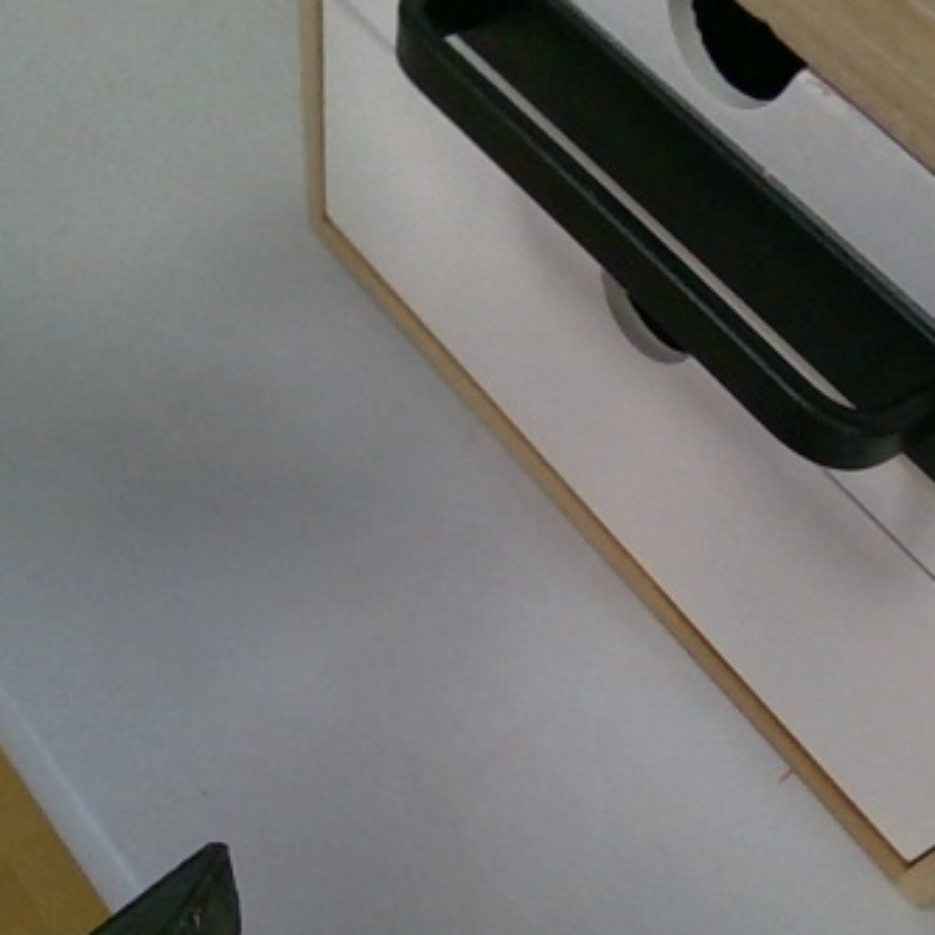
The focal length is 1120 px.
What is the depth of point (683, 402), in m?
0.318
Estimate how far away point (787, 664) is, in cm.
34.6
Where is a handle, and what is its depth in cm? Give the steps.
Location: (697, 220)
Opposite edges: (638, 302), (756, 167)
Span in pixels = √((756 − 638)² + (302 − 167)²) = 179 px
Actual span ≈ 4.2 cm
Depth = focal length × actual span / span in pixels = 1120 × 4.2 / 179 = 26.3 cm
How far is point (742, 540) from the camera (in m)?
0.330
